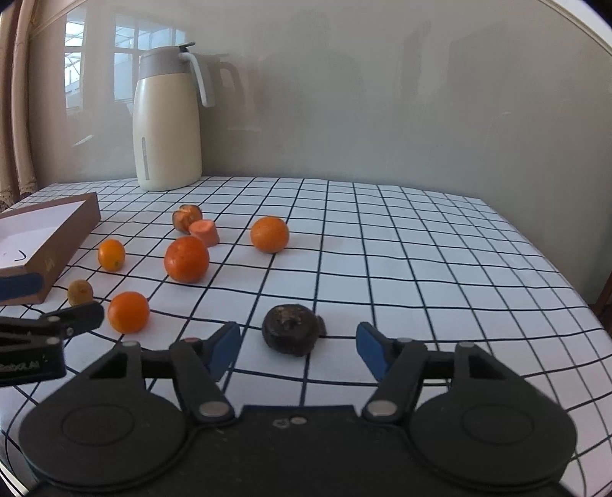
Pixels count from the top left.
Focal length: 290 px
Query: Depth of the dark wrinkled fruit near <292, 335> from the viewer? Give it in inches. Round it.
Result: Depth: 7 inches.
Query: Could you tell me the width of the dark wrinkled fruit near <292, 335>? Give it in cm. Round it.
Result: Around 4 centimetres across.
